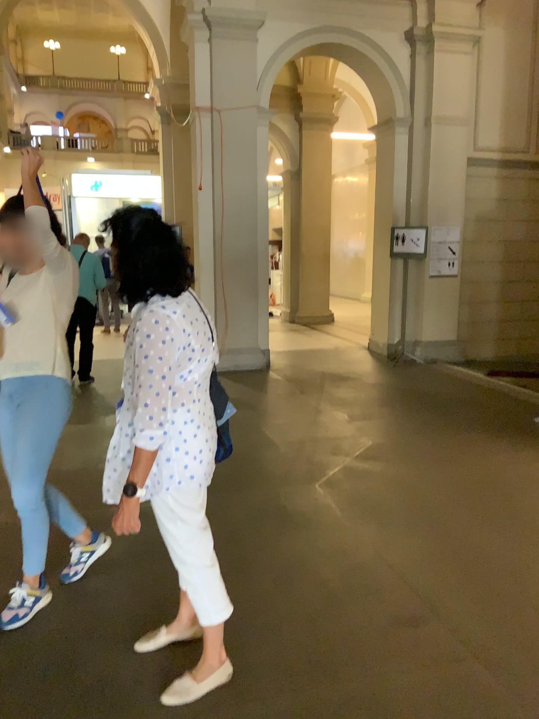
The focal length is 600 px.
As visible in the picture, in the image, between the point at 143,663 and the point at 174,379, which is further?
the point at 143,663

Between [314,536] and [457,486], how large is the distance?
3.83ft

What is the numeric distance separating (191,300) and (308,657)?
138cm

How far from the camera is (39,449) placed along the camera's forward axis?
2.40 metres

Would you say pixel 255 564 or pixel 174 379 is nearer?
pixel 174 379

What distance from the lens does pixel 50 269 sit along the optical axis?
90.3 inches

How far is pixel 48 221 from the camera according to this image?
2.24 metres

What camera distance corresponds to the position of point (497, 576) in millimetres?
2762

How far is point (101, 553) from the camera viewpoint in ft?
9.71

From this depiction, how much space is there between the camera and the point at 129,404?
5.86 feet

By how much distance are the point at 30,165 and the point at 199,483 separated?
1331 millimetres

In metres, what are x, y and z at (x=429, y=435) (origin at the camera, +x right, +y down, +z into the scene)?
(1.28, 0.63, 4.82)

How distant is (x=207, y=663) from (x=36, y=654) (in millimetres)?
684

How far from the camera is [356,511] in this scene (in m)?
3.46

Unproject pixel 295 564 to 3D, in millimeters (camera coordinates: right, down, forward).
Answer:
(116, 994, 2877)

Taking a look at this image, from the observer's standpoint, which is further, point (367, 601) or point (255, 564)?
point (255, 564)

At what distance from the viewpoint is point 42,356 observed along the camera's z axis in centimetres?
236

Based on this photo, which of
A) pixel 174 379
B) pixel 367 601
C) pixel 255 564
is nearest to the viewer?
pixel 174 379

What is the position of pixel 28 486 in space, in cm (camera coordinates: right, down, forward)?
(-100, 53, 246)

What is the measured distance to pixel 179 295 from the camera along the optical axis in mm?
1848

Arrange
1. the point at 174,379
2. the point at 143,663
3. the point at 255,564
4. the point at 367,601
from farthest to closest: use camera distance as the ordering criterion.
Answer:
the point at 255,564 > the point at 367,601 > the point at 143,663 > the point at 174,379

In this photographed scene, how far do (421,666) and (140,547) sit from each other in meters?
1.54

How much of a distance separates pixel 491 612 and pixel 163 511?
1.49 m
